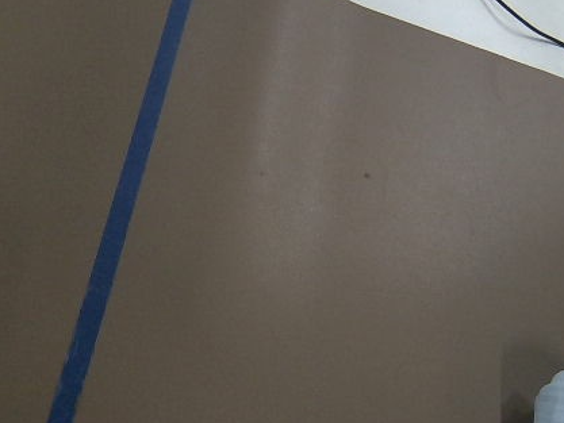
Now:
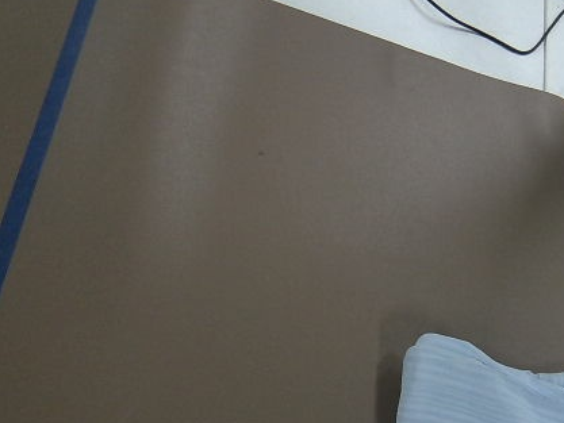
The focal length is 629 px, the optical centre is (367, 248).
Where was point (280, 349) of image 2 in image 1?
[399, 395]
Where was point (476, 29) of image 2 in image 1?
[557, 39]
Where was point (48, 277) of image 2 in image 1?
[148, 318]
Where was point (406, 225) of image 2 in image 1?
[522, 252]
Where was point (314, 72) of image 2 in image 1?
[417, 86]
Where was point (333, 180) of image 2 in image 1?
[443, 204]
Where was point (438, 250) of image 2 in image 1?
[557, 280]
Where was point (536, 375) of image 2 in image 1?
out of view
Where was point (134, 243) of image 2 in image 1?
[239, 278]
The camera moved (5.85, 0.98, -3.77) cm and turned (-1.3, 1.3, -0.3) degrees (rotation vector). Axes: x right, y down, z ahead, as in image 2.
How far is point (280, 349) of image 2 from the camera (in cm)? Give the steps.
In image 1: (399, 395)
Lens distortion: small
Corrected for the turn = (399, 395) rotated by (1.3, -1.3, 0.3) degrees = (384, 380)
Disparity in x = 384 − 280 = 104 px
Pixels from centre = 384 − 367 = 17 px
Depth = (focal length × move right − pixels from centre × move ahead) / disparity = (629 × 5.85 − 17 × (-3.77)) / 104 = (3679.65 − (-64.09)) / 104 = 3743.74 / 104 = 36.0 cm
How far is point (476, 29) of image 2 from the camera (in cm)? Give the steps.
In image 1: (557, 39)
Lens distortion: small
Corrected for the turn = (557, 39) rotated by (1.3, -1.3, 0.3) degrees = (544, 25)
Disparity in x = 544 − 476 = 68 px
Pixels from centre = 544 − 367 = 177 px
Depth = (focal length × move right − pixels from centre × move ahead) / disparity = (629 × 5.85 − 177 × (-3.77)) / 68 = (3679.65 − (-667.29)) / 68 = 4346.94 / 68 = 63.9 cm
